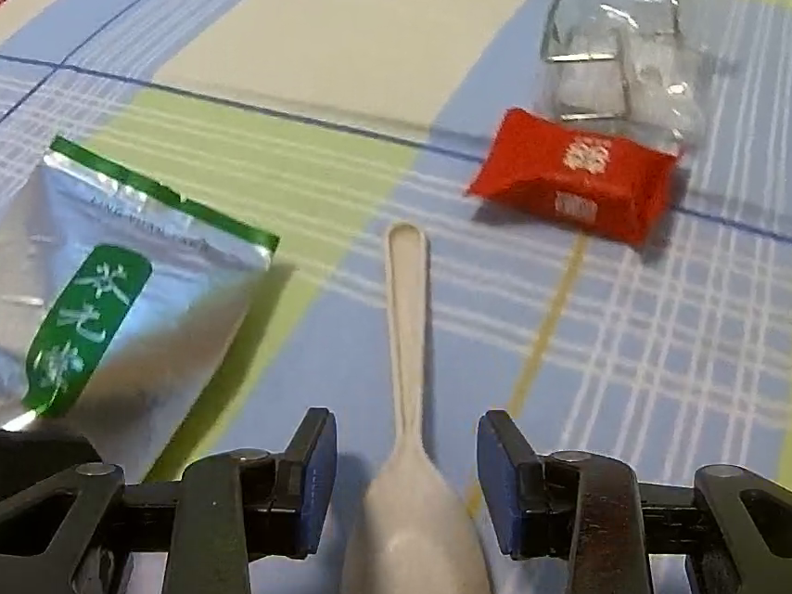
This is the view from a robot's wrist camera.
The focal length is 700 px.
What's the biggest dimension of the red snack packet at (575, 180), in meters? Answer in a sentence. The longest measurement of the red snack packet at (575, 180) is around 0.064 m.
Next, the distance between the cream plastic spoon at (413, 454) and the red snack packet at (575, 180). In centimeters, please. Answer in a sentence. A string stretched from the cream plastic spoon at (413, 454) to the red snack packet at (575, 180) would measure 10.3 cm.
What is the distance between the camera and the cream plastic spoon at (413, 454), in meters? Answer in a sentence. Seen from the camera, the cream plastic spoon at (413, 454) lies at a depth of 0.162 m.
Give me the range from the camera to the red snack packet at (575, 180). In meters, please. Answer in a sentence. The camera sees the red snack packet at (575, 180) at a depth of 0.215 m.
